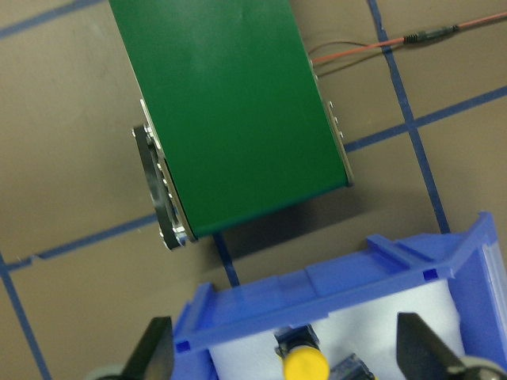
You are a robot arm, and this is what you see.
pointing line of jaws within 0.04 m of the yellow button
Return a boolean.
False
Looking down the gripper's axis, how far ahead of the tips is the yellow button?
0.131 m
